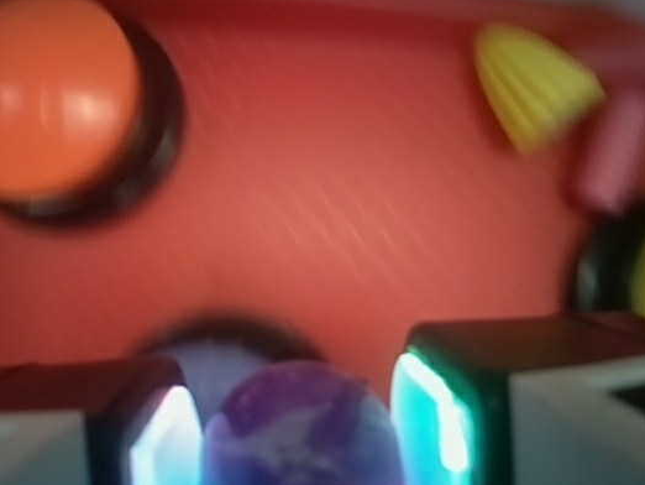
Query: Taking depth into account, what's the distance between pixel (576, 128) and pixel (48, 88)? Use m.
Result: roughly 0.186 meters
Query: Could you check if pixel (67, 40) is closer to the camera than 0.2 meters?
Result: yes
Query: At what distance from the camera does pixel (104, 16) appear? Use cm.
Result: roughly 11.5 centimeters
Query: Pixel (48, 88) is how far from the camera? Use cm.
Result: roughly 11.1 centimeters
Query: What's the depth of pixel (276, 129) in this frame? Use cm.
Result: roughly 15.2 centimeters
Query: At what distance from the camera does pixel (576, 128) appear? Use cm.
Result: roughly 15.8 centimeters
